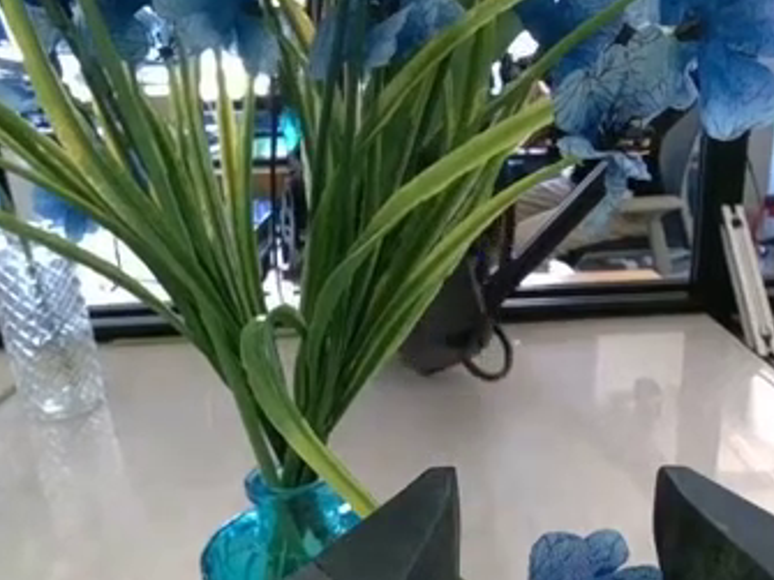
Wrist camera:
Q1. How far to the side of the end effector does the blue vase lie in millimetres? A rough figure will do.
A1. left: 76

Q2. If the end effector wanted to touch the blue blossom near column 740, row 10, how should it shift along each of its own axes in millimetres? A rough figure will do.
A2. right: 31 / up: 70 / forward: 38

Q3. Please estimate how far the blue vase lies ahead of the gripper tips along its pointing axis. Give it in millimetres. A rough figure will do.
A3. 104

